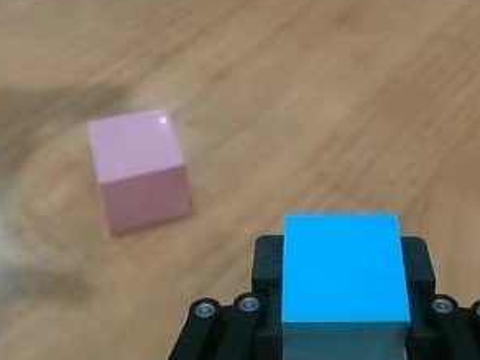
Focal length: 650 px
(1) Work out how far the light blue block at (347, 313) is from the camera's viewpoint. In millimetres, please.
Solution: Roughly 137 mm.
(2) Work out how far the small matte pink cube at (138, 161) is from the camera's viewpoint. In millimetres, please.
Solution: Roughly 225 mm.
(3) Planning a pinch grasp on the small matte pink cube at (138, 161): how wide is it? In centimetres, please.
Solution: Something like 3.0 cm.
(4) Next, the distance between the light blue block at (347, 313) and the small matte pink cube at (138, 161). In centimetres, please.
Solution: Estimated: 11.1 cm.
